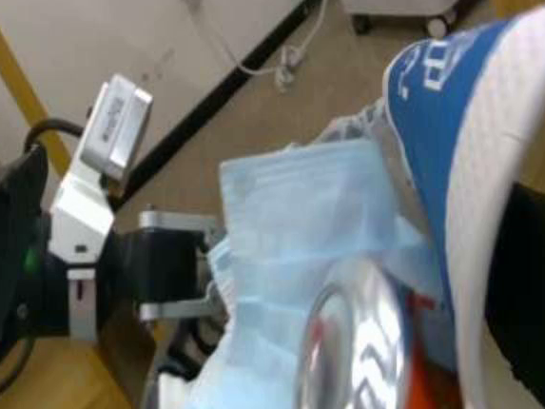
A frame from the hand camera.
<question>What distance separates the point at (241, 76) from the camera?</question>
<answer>145cm</answer>
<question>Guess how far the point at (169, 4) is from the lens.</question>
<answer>130cm</answer>
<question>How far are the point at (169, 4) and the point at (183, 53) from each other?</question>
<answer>12cm</answer>
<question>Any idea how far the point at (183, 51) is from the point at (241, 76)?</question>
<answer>20cm</answer>
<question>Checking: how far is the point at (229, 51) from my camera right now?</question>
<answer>143cm</answer>
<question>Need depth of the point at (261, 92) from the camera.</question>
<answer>139cm</answer>
